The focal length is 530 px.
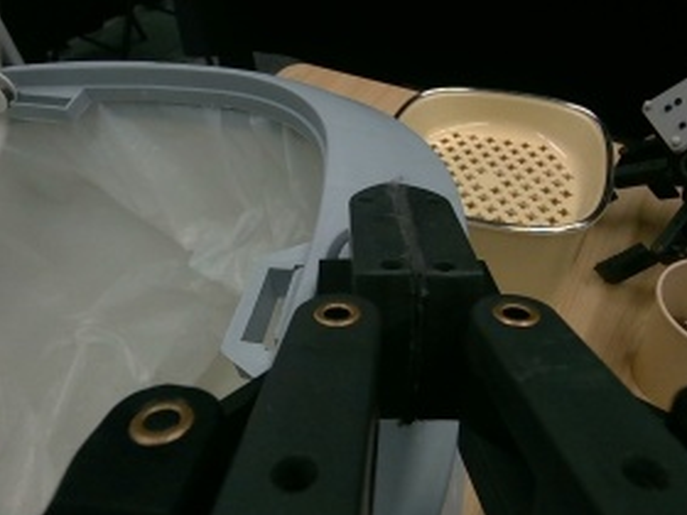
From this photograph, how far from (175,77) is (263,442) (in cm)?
16.1

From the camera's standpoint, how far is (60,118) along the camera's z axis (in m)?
0.190

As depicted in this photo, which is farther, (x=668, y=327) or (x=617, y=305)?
(x=617, y=305)

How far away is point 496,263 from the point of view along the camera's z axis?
12.45 inches

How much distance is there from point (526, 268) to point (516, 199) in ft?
0.156

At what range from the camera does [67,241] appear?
236 mm

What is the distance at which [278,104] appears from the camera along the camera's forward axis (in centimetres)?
17.6

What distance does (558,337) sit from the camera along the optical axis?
0.070 metres

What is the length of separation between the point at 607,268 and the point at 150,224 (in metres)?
0.336

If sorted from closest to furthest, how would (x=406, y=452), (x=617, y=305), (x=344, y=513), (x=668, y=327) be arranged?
(x=344, y=513) < (x=406, y=452) < (x=668, y=327) < (x=617, y=305)

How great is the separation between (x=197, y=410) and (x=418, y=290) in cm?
3.7

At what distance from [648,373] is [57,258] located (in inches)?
13.89

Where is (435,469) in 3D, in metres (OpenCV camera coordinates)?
(0.015, 0.035, 0.088)

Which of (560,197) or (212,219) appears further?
(560,197)

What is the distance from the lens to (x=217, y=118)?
0.624ft

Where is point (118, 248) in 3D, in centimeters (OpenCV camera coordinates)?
(-10.0, -0.4, 24.0)

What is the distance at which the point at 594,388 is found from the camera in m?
0.060

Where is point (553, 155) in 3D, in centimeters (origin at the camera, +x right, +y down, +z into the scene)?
(14.5, -7.1, 36.2)

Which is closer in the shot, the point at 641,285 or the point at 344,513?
the point at 344,513

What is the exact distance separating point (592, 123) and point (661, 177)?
112 millimetres

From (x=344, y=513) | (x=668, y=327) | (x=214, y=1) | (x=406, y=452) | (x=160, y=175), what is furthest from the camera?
(x=214, y=1)

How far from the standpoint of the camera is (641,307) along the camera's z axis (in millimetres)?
401

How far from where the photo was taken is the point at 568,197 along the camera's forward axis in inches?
13.33
